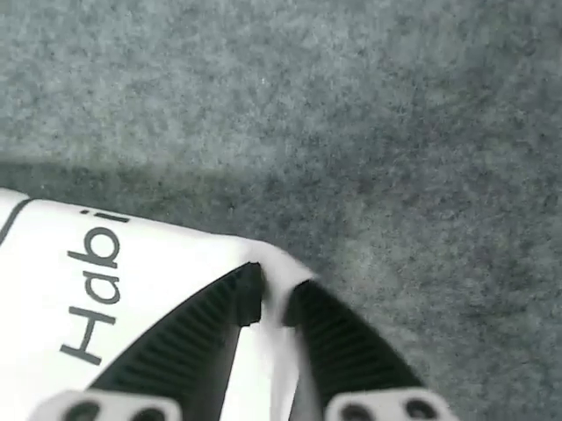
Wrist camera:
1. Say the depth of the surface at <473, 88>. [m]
0.146 meters.
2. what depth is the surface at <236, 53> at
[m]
0.143 meters.
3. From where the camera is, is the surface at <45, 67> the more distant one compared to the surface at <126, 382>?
Yep.
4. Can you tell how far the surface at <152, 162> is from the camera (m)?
0.152 meters.
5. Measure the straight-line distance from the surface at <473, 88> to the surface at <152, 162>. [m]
0.123 meters.
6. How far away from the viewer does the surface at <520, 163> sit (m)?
0.152 meters.
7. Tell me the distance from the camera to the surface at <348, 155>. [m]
0.152 meters.
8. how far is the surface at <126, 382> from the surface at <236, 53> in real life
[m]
0.112 meters.
